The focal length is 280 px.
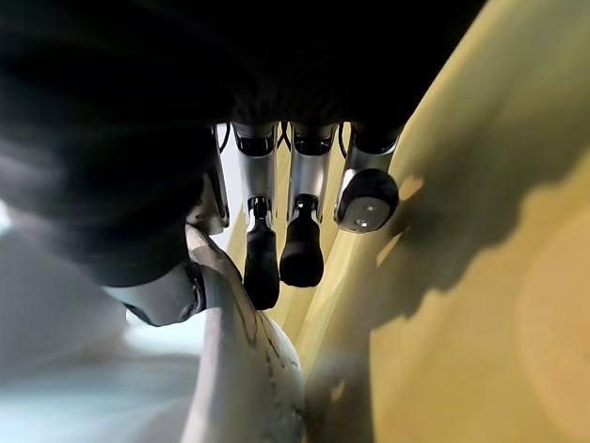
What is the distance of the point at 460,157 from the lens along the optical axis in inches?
3.38

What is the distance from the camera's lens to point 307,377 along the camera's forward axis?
119 mm

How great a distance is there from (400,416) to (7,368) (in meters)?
0.12

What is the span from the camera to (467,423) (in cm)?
5.0

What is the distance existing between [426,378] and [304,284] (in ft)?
0.18

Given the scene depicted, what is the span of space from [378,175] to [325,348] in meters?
0.07

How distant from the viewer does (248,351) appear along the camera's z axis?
83 mm

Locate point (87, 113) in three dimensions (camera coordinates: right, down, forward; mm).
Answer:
(-28, -15, 38)

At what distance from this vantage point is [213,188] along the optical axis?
97mm

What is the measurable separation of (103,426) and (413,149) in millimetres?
142

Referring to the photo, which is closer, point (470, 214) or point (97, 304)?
point (470, 214)

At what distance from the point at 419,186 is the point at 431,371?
6.2 cm

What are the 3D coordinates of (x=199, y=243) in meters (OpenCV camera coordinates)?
(-0.030, 0.007, 0.089)

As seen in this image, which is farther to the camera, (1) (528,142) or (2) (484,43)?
(2) (484,43)

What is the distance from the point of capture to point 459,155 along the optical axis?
0.284 ft

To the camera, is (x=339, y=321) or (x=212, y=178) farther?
(x=339, y=321)

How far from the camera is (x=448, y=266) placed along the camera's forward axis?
2.81 inches

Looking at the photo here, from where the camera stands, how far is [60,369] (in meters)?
0.10

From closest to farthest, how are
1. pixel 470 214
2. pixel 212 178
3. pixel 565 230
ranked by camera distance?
pixel 565 230
pixel 470 214
pixel 212 178

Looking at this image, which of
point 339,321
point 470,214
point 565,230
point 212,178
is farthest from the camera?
point 339,321

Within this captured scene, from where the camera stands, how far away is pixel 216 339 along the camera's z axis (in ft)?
0.24

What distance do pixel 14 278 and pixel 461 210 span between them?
0.15 m

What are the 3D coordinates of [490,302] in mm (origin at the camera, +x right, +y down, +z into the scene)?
(38, 16, 56)
